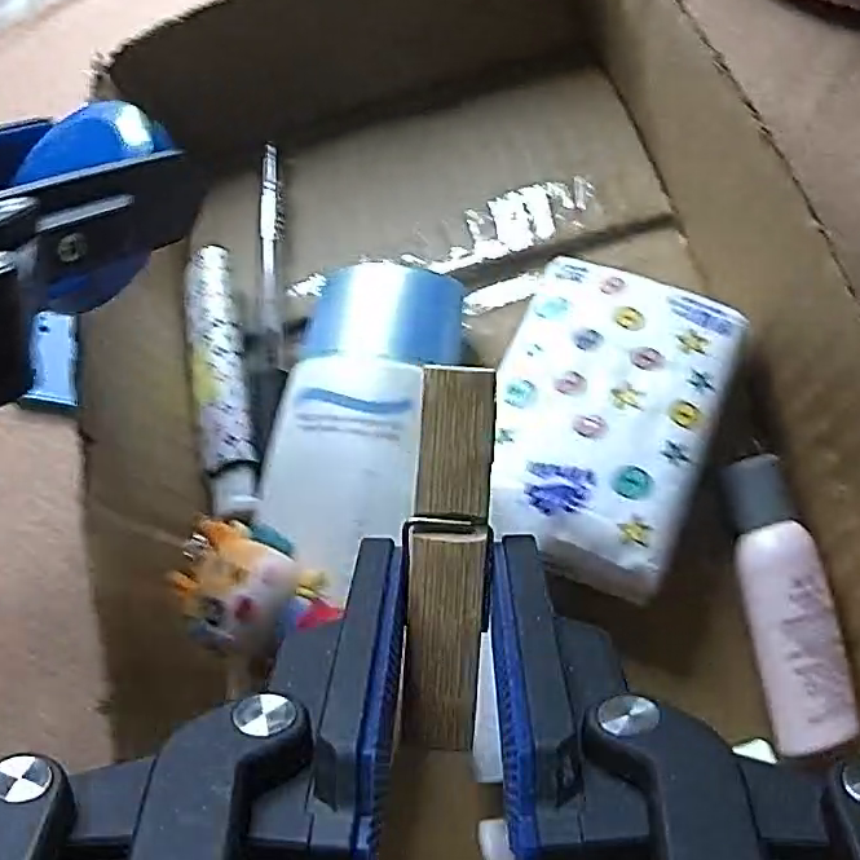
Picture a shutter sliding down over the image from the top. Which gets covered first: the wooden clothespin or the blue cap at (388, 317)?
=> the blue cap
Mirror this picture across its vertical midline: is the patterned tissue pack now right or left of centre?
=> left
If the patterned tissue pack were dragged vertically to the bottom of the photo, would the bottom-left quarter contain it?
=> no
